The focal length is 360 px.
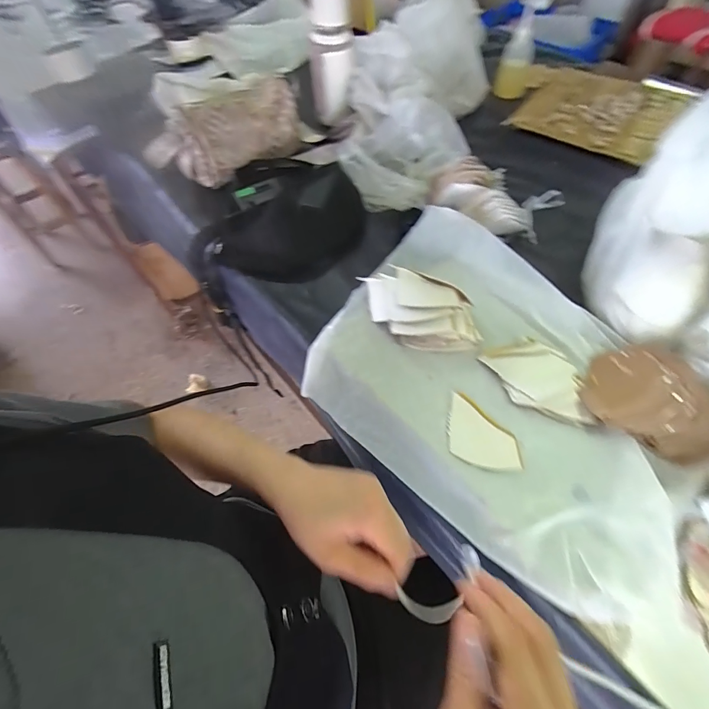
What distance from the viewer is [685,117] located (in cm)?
38.8

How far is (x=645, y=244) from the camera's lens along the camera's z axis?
44.7cm

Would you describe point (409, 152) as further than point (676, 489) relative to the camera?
Yes

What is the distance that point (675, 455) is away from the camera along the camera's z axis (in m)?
0.388

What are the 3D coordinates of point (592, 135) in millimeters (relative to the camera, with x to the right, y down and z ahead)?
(490, -451, 747)

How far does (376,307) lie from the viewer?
0.497m

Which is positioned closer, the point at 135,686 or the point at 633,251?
the point at 135,686

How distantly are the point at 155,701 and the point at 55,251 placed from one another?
2103 millimetres

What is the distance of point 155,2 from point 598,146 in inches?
50.71

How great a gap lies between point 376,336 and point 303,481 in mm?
238

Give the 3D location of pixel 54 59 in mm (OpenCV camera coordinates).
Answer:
(-686, -675, 831)

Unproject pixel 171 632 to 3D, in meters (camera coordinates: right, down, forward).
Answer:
(-0.099, 0.150, 0.195)

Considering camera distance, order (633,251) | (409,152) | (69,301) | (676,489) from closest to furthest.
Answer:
(676,489)
(633,251)
(409,152)
(69,301)

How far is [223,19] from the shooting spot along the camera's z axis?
1055mm

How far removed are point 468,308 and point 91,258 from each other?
188.0 centimetres

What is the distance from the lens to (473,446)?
1.319ft

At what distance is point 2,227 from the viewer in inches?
62.73

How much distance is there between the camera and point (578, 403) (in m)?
0.418

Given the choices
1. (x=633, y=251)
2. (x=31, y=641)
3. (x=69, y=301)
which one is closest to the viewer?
(x=31, y=641)

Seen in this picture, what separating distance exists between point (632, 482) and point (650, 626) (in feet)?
0.403

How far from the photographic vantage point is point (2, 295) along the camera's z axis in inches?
62.76

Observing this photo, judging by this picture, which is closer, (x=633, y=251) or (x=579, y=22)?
(x=633, y=251)

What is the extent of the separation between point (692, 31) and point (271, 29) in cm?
178.5
